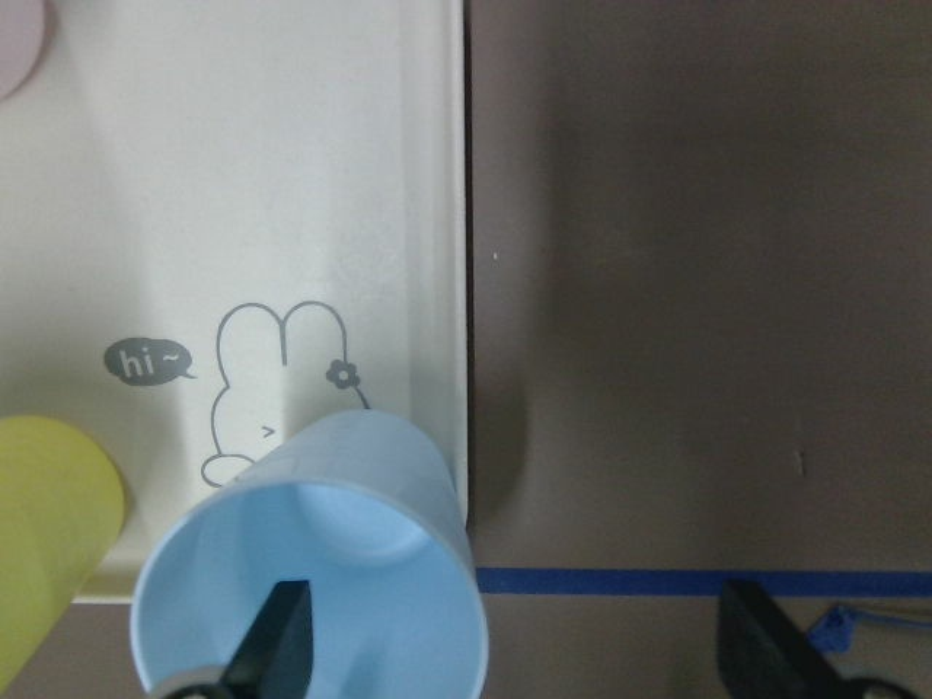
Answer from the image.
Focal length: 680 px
If a plan requires the yellow cup at (60,484) to be left of the gripper in the camera view, is that requirement met?
(a) no
(b) yes

(b) yes

Which sits closer to the frame's right border: the yellow cup at (60,484) or the light-blue cup at (347,510)?
(a) the yellow cup
(b) the light-blue cup

(b) the light-blue cup

